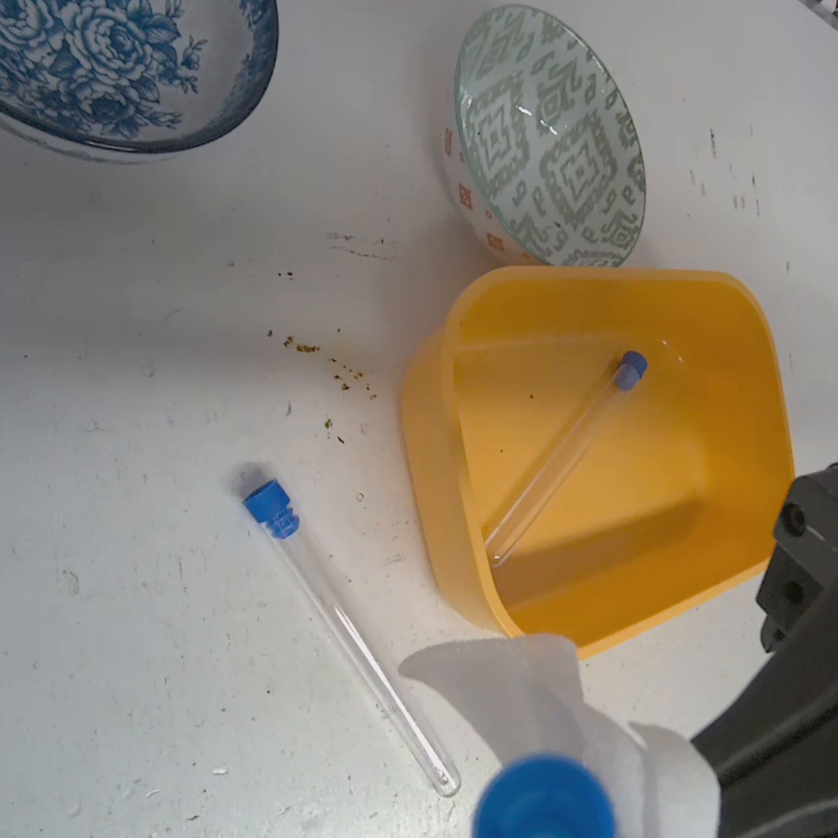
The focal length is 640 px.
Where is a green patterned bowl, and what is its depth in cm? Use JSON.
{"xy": [553, 159], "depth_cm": 36.1}
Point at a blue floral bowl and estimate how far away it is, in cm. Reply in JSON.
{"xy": [89, 8], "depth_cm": 23.1}
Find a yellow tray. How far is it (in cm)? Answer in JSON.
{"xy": [655, 529], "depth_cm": 42.7}
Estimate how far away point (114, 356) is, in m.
0.24
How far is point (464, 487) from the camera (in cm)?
26.6
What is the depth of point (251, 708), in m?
0.27
